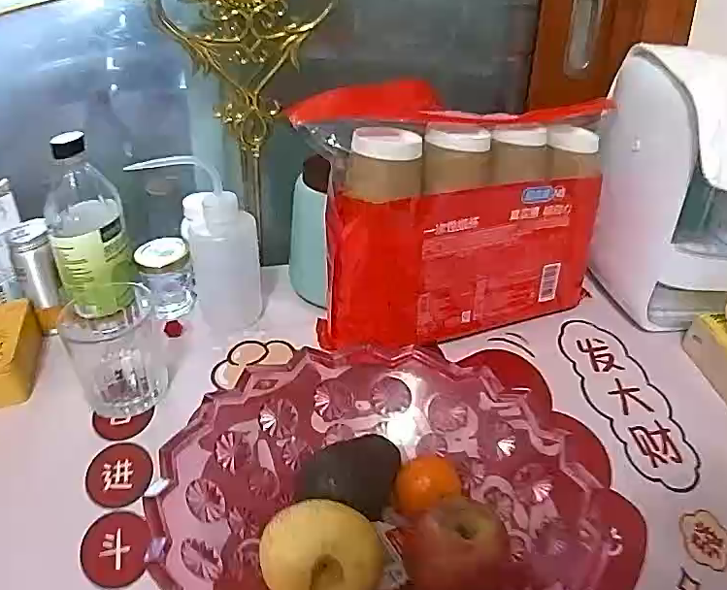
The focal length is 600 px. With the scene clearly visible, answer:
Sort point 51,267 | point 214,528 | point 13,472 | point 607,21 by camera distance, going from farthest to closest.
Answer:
point 607,21 → point 51,267 → point 13,472 → point 214,528

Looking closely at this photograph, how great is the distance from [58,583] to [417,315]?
0.354m

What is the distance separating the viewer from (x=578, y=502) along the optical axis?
1.091 feet

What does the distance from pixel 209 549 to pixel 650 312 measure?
48.5 centimetres

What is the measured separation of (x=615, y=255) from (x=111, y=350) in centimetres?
49.9

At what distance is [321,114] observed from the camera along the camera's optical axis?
43.4 centimetres

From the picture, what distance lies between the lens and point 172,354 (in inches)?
20.70

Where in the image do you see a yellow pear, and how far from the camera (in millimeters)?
[321,568], 303 millimeters

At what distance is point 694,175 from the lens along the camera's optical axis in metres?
0.469

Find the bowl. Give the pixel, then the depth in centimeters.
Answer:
(247, 464), 38.2 centimeters

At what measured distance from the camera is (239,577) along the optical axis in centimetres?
32.0

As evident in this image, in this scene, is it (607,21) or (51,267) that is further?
(607,21)

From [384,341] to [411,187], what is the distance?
0.137m

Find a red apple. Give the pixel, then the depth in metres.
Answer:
(457, 551), 0.305 metres

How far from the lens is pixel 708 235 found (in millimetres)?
520

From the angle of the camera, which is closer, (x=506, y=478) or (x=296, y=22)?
(x=506, y=478)

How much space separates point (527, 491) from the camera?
0.368 meters

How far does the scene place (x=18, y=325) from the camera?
0.486 metres

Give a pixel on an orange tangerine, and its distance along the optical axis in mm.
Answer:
[428, 485], 364 mm

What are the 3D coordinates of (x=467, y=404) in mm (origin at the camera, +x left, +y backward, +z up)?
(-74, -417, -76)

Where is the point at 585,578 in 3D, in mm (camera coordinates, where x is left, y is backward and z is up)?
(-125, -286, -150)

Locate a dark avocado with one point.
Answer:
(350, 471)
